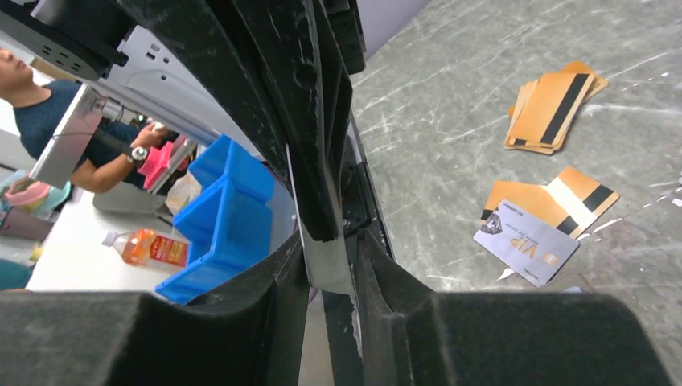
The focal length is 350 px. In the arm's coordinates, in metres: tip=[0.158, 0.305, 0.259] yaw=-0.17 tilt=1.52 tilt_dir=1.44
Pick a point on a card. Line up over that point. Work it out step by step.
Card: pixel (533, 248)
Going straight down, the gripper lands at: (337, 237)
Error right in the image: about 0.024 m
Error up in the image: about 0.078 m (as if seen from straight overhead; perspective puts the point's pixel below the landing spot)
Image right, in the arm's axes = (cos(yaw), sin(yaw)) = (cos(-0.17), sin(-0.17)) = (0.986, -0.169)
Image up, in the arm's axes = (-sin(yaw), cos(yaw)) = (0.169, 0.986)
Move = error right * image right + error up * image up = 0.024 * (0.986, -0.169) + 0.078 * (0.169, 0.986) = (0.037, 0.073) m
Goal = tip + move = (0.158, 0.305) + (0.037, 0.073) = (0.195, 0.378) m
Distance to move = sqrt(0.037^2 + 0.073^2) = 0.082 m
Already lined up (within 0.02 m)? 0.082 >= 0.02, so no
